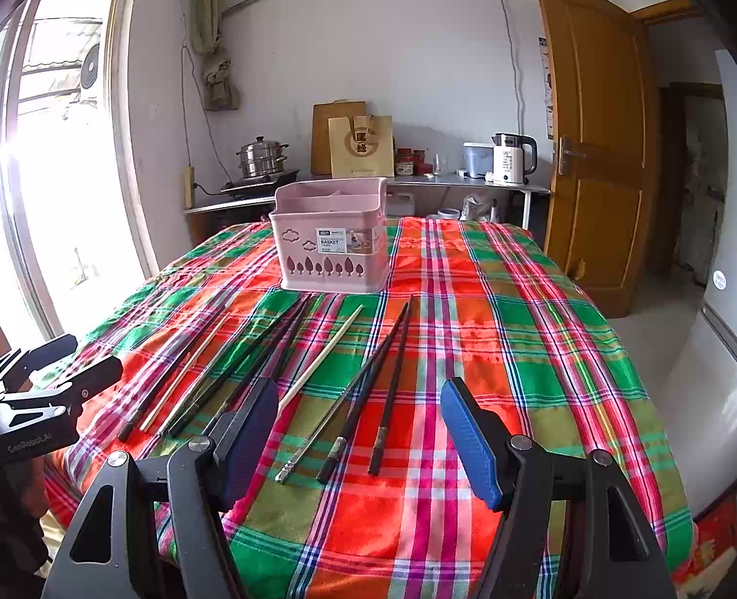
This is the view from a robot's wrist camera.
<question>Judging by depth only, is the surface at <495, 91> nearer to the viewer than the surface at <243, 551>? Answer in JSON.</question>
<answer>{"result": false}</answer>
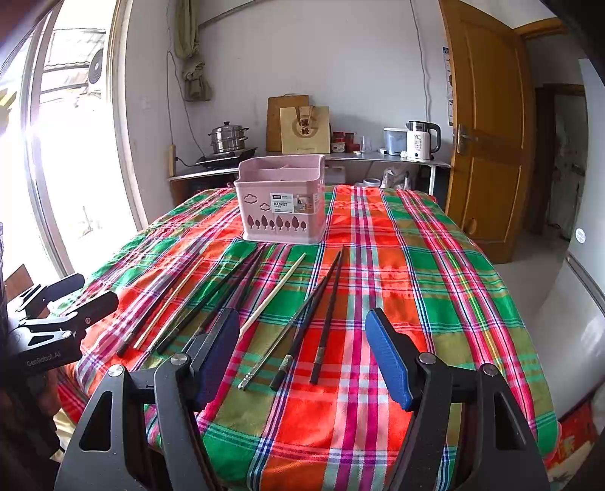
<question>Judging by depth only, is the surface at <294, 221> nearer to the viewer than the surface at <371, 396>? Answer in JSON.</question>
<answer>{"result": false}</answer>
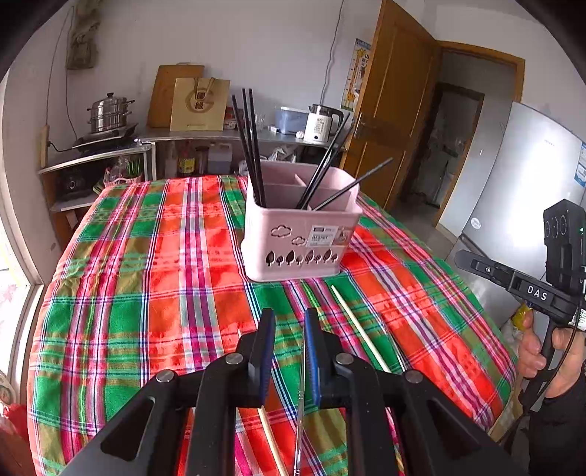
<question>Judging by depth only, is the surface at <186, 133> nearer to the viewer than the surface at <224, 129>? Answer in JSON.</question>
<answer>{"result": true}</answer>
